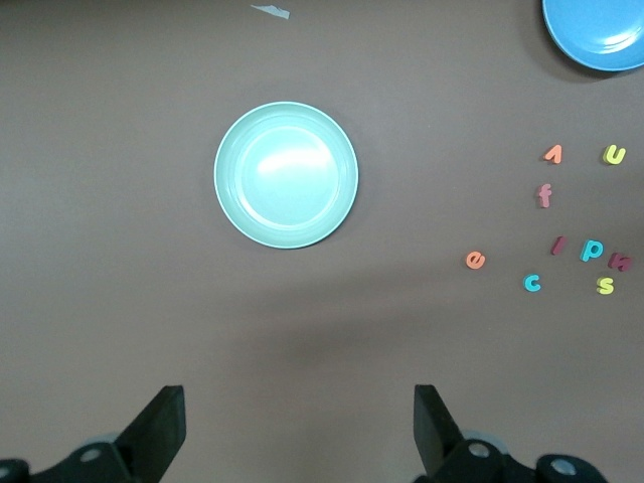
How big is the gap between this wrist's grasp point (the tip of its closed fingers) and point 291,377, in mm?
449

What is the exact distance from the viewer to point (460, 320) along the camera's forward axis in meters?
0.576

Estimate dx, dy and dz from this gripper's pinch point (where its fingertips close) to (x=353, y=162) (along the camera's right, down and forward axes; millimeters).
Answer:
(49, -175, 364)

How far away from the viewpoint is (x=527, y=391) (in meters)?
0.589

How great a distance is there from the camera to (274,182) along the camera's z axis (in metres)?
0.547

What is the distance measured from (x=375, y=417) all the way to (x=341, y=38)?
553mm

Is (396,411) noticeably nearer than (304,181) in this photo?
No

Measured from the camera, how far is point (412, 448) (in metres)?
0.603

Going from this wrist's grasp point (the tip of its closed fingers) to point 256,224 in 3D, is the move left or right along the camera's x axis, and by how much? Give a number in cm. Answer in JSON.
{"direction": "left", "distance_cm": 8.7}

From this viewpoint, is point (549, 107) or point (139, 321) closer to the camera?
point (549, 107)

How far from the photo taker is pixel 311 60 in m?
0.533

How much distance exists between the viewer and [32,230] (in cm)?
56.7

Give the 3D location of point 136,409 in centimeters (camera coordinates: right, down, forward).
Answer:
(-29.3, 25.3, 60.0)

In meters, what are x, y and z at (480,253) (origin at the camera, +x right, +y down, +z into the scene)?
(0.225, 0.010, 0.564)

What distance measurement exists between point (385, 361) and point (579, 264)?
0.316 metres

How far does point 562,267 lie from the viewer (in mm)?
565

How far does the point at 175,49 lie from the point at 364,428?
61.7 cm

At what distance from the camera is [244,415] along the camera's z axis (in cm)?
59.9

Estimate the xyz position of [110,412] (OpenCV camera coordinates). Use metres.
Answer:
(-0.334, 0.259, 0.601)

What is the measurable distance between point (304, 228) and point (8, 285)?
1.485ft

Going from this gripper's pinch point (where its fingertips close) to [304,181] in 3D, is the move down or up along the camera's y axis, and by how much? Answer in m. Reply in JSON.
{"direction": "up", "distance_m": 0.152}

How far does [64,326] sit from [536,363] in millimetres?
715

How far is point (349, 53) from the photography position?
531 mm

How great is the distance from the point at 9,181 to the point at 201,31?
1.152ft
